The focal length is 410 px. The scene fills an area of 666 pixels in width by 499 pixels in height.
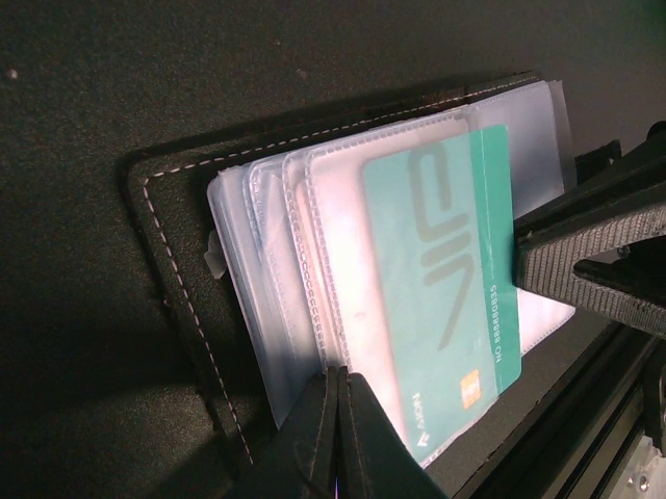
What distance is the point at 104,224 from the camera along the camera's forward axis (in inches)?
2.93

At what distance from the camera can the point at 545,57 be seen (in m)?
0.172

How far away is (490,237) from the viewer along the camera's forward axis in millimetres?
119

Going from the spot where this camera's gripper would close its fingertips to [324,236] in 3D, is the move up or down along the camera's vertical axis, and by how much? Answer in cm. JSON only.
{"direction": "up", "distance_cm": 3.6}

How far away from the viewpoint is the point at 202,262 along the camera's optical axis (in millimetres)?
86

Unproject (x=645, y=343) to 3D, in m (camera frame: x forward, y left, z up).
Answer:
(0.272, -0.210, -0.061)

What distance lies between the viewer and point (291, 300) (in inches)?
3.36

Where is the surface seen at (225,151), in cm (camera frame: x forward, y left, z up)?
(8.8, 2.3, 2.2)

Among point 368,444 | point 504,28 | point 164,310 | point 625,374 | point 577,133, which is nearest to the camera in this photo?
point 368,444

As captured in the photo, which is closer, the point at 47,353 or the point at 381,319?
the point at 47,353

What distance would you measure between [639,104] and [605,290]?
18.7 cm

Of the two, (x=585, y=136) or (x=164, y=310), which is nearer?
(x=164, y=310)

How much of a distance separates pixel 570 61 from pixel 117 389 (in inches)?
8.57

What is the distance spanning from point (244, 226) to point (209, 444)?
4.9 cm

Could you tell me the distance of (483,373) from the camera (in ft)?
0.411

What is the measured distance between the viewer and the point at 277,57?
0.095 metres

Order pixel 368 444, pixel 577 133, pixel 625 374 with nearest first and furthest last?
pixel 368 444 → pixel 577 133 → pixel 625 374

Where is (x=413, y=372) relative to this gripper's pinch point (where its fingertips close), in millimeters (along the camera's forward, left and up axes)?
(10, -20, 2)

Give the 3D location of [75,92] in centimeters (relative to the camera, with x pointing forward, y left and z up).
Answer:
(7.1, 4.5, 2.8)

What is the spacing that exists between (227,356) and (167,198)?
0.036 m

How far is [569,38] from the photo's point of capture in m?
0.184

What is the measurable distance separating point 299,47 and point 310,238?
0.049 metres

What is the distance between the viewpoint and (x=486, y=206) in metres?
0.116

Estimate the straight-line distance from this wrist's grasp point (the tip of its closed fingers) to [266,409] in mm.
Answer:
17

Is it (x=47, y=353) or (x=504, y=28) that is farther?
(x=504, y=28)

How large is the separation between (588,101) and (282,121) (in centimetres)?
17.7

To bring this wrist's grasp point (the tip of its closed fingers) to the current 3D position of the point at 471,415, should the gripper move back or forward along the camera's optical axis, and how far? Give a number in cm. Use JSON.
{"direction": "forward", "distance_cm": 2.9}
